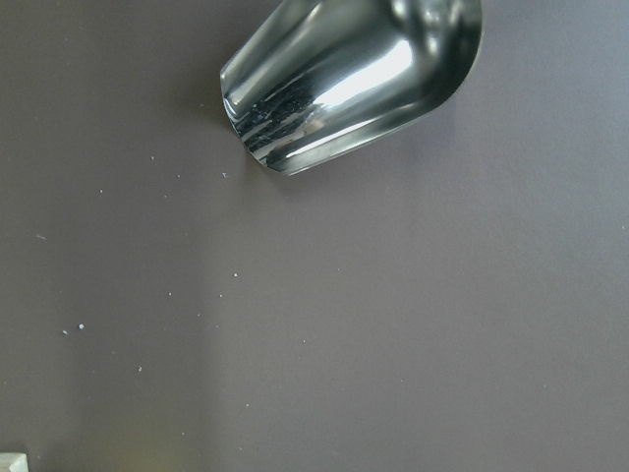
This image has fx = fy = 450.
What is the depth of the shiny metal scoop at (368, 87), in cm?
24.8
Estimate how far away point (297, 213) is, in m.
0.284
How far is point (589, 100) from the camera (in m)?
0.282
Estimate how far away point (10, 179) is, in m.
0.274
